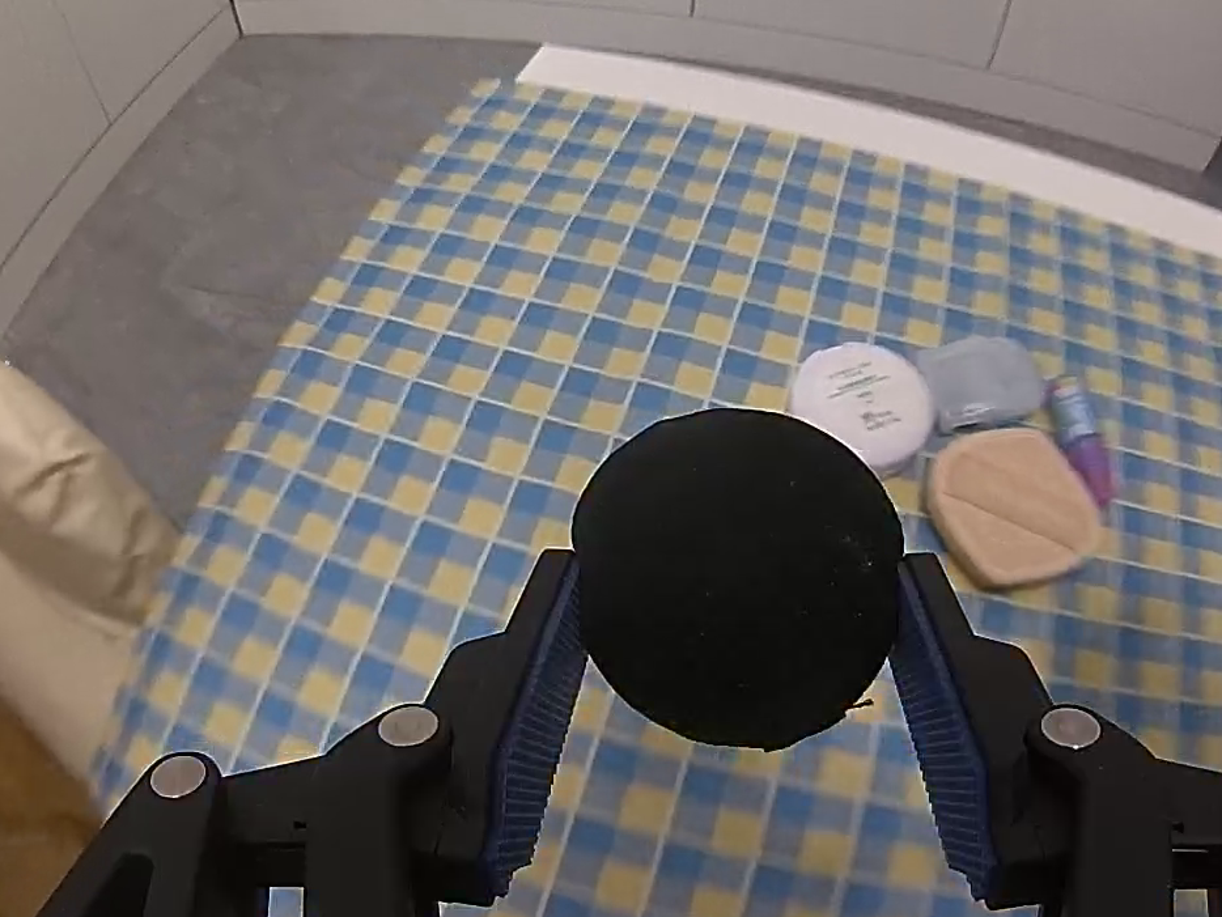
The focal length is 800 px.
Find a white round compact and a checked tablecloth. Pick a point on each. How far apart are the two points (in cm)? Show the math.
White round compact: at (860, 387), depth ≈ 30.7 cm
Checked tablecloth: at (609, 326), depth ≈ 33.5 cm
Gap in the image plane ≈ 10.4 cm
Depth gap = 33.5 − 30.7 = 2.8 cm
Total distance = √(gap in the image plane² + depth gap²) = √(10.4² + 2.8²) = 10.8 cm
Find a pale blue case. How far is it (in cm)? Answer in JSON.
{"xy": [981, 381], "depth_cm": 31.8}
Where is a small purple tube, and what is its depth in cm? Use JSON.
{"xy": [1082, 440], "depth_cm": 30.1}
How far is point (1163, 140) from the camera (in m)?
1.18
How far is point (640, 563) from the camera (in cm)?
11.7
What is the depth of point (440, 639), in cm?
25.1
